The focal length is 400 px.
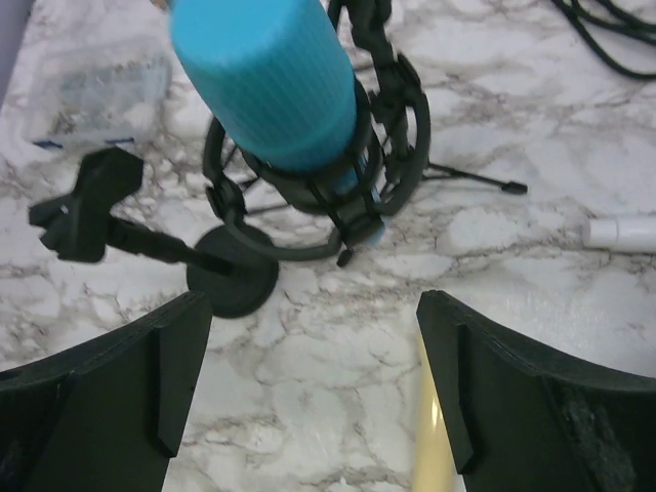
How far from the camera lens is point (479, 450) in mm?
95

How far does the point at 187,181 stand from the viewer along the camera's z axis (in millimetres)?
504

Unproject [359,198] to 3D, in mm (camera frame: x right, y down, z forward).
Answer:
(11, -19, 154)

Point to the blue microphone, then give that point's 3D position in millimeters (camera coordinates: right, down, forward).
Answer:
(272, 88), at (-15, -41, 102)

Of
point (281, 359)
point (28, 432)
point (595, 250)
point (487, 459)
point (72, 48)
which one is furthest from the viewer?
point (72, 48)

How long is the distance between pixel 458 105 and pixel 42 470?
1.490ft

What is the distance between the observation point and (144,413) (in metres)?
0.099

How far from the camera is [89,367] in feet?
0.264

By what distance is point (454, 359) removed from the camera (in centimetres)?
11.3

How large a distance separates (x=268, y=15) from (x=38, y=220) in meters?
0.239

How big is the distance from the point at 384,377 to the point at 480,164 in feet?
0.779

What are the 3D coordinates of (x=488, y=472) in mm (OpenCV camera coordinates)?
(36, 51, 90)

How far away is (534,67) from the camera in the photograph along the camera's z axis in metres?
0.420

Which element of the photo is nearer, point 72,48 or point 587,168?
point 587,168

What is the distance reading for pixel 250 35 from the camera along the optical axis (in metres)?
0.094

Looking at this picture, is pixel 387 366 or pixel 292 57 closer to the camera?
pixel 292 57

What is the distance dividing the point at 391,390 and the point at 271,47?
14.13 inches

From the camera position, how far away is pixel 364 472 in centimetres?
38.4
